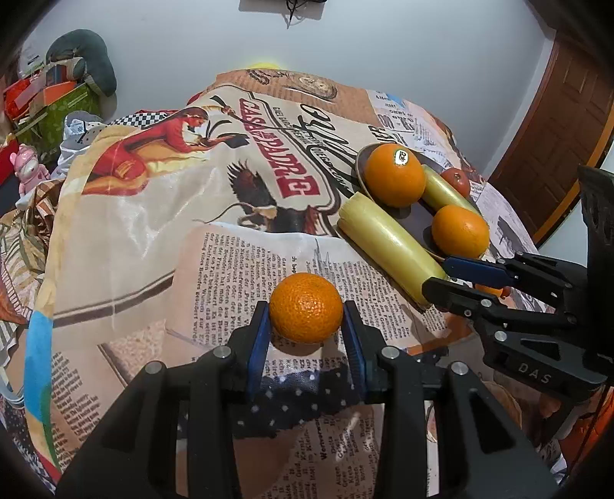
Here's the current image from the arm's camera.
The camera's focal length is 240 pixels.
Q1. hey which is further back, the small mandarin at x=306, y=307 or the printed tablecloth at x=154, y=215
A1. printed tablecloth

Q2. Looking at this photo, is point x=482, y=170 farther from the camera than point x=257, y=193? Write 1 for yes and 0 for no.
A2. 1

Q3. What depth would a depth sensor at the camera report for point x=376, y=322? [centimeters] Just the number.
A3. 15.2

